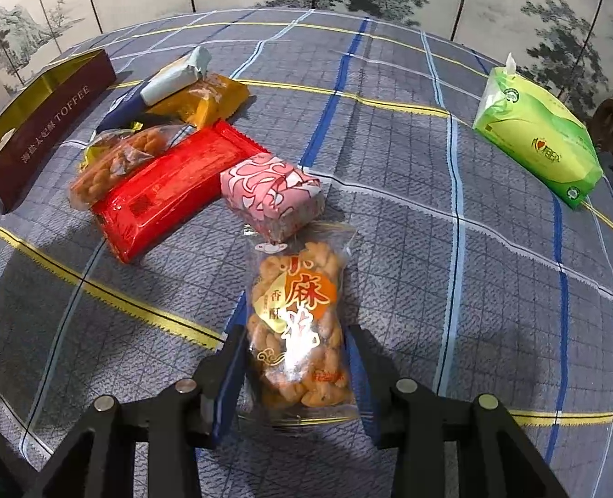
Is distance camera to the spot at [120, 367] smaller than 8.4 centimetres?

No

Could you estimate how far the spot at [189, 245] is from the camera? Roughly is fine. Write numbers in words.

Fourteen centimetres

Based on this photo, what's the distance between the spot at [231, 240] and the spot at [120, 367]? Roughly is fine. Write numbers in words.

Nine centimetres

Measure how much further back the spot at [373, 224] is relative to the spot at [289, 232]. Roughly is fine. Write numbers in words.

Two centimetres

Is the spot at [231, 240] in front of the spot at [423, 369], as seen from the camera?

No

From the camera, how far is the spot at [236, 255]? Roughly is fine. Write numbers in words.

Fourteen centimetres

